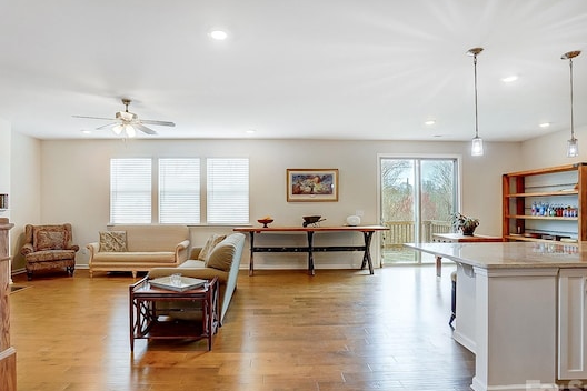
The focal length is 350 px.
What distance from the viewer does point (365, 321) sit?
12.2ft

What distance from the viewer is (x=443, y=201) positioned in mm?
7205

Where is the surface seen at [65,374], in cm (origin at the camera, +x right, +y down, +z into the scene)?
(-167, 131, 248)

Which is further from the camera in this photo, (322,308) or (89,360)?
(322,308)

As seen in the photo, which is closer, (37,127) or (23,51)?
(23,51)

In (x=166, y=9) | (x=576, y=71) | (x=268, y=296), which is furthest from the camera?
(x=268, y=296)

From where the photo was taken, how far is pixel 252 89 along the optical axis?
4.01 m

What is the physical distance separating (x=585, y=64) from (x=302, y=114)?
310 cm

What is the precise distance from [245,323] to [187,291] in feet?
2.97

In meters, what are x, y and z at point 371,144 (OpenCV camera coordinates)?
(1.55, -1.00, 7.09)

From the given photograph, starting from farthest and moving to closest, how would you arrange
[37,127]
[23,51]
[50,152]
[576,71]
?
[50,152] > [37,127] > [576,71] > [23,51]

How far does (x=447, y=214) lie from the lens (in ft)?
23.7

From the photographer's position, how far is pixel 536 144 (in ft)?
22.6

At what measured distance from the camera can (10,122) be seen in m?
5.44

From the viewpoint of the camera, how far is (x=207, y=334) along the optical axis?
9.80 feet

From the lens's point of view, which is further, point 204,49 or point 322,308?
point 322,308

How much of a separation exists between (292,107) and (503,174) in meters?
4.91

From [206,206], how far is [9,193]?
3.12m

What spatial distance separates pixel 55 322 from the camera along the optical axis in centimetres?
362

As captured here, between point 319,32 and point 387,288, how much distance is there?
3.81m

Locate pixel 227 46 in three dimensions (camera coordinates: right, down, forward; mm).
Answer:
(-545, -1222, 2927)

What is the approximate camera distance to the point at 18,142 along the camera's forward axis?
6146 millimetres

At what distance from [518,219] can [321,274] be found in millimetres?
4147
